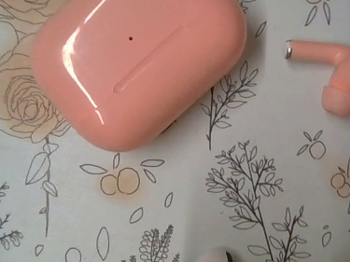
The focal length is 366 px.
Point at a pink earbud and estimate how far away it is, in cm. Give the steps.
Position in the image: (342, 73)
Edge pixels: (322, 106), (342, 45)
Size in the image = √((342 - 322)² + (106 - 45)²) = 64 px
True size ≈ 2.0 cm
Distance from the camera = focal length · true size / size in the image = 366 · 2.0 / 64 = 11.4 cm
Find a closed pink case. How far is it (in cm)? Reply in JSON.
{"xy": [137, 45], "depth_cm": 9.7}
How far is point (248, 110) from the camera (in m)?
0.121
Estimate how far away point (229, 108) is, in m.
0.120
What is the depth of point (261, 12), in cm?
11.8
